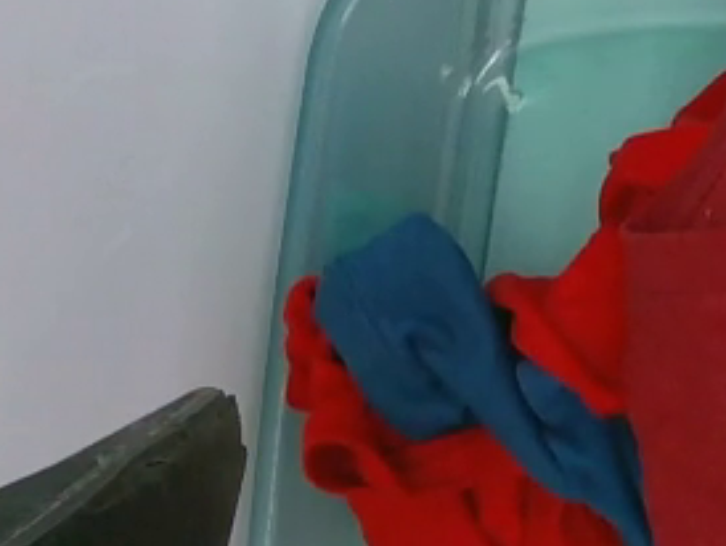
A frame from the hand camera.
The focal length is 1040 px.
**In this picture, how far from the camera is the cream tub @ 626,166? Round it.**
Not in this picture.

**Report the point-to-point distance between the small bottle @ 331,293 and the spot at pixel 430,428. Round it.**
Not in view.

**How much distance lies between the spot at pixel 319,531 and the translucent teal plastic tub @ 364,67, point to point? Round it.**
20 cm.

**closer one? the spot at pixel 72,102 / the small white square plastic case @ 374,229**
Can't see any small white square plastic case.

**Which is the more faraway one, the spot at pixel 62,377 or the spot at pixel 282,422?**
The spot at pixel 282,422.

